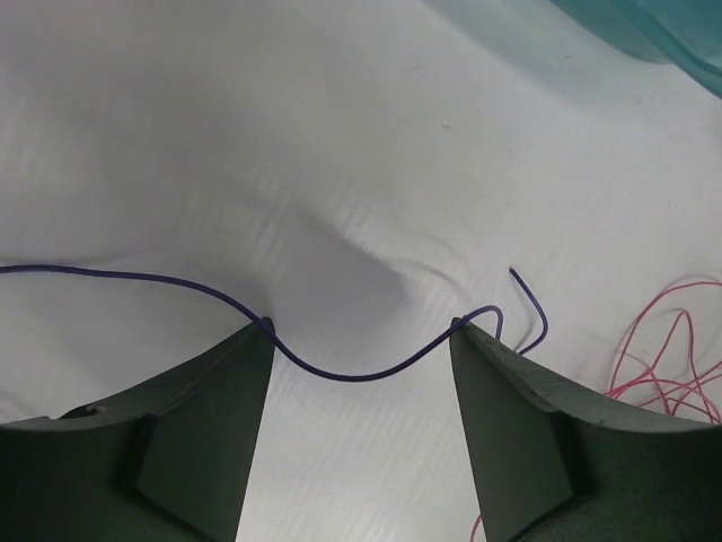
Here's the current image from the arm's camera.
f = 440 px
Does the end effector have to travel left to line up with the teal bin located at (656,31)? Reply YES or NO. NO.
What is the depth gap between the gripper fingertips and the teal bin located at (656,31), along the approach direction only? It's 0.023m.
